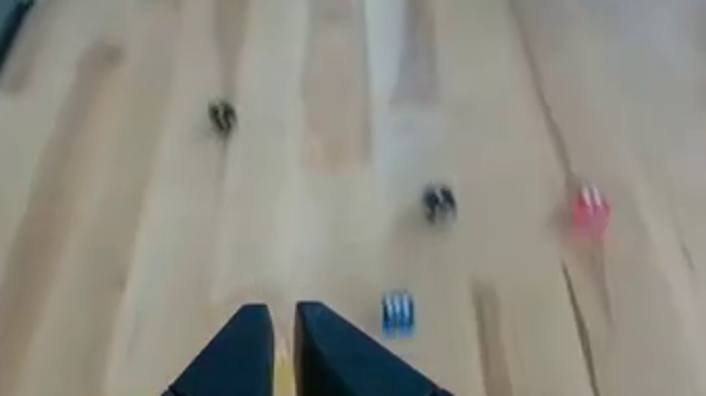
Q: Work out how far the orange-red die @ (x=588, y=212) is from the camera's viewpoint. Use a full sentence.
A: In camera coordinates, the orange-red die @ (x=588, y=212) has a depth of 36.8 centimetres.
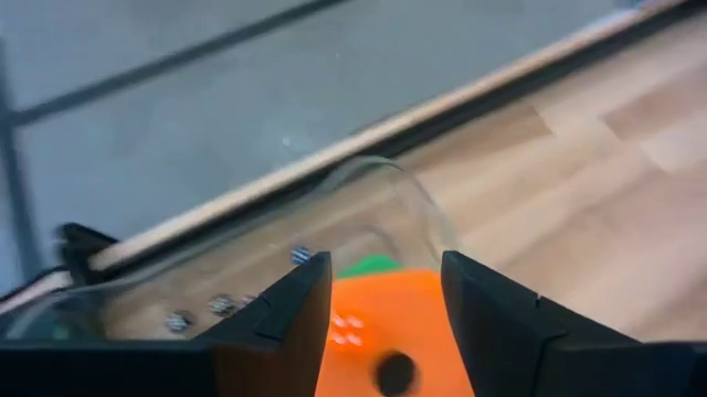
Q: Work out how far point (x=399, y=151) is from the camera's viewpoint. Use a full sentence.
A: In camera coordinates, point (x=399, y=151) has a depth of 34.9 centimetres.
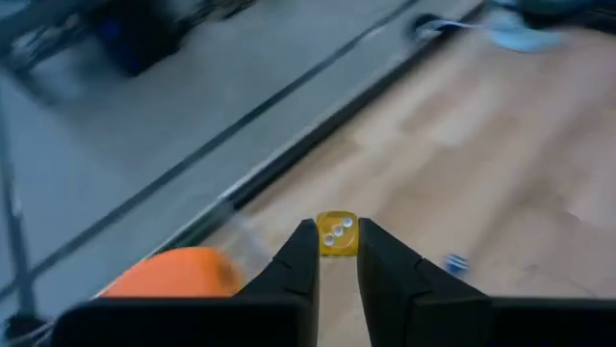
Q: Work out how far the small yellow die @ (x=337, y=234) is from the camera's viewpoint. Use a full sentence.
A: In camera coordinates, the small yellow die @ (x=337, y=234) has a depth of 10.1 centimetres.
